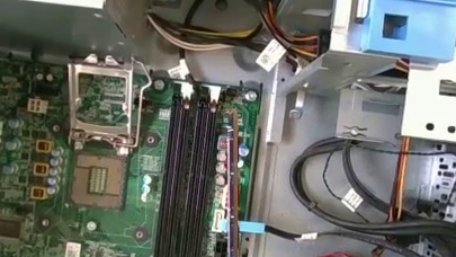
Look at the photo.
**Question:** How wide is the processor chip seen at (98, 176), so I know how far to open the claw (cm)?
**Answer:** 4.0 cm wide.

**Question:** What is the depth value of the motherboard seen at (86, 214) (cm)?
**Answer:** About 35.0 cm from the camera.

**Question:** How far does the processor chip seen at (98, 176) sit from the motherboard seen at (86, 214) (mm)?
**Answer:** My estimate is 32 mm.

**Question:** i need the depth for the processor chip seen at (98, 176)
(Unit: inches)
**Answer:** That's 13.7 in.

